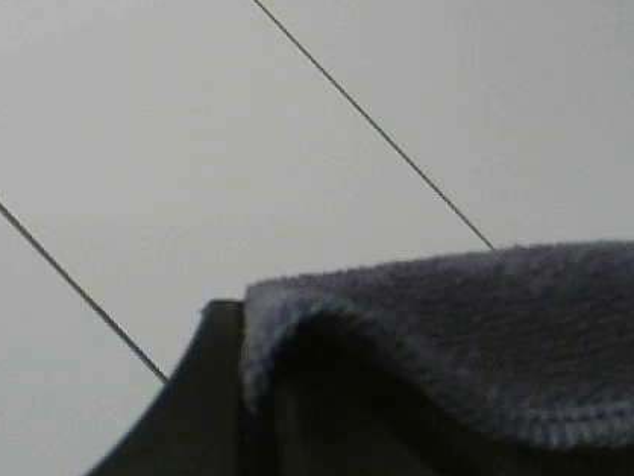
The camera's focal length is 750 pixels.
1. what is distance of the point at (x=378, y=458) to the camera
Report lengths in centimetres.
7.8 cm
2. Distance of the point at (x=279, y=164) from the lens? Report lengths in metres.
0.853 m
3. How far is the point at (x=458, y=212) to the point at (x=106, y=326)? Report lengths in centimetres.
42.5 cm
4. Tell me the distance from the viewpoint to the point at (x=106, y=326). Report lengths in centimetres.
82.1 cm
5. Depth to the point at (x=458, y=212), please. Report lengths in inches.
35.6 in
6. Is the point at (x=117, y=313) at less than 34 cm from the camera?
no
